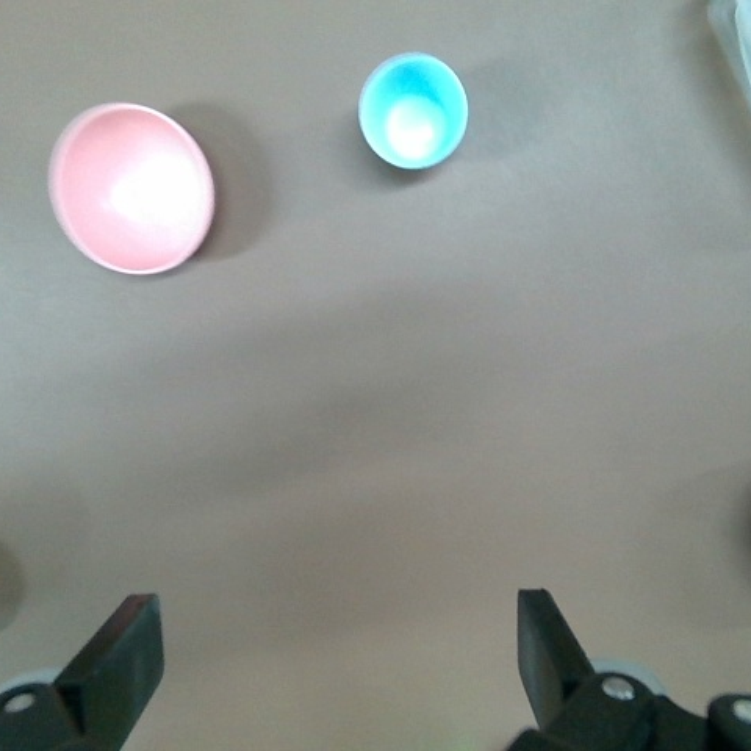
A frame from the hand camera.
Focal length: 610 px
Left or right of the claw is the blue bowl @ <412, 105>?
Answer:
right
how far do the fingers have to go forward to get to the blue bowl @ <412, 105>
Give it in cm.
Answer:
37.2 cm
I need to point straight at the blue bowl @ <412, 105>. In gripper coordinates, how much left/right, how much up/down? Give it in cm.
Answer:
right 3.9 cm, up 24.6 cm
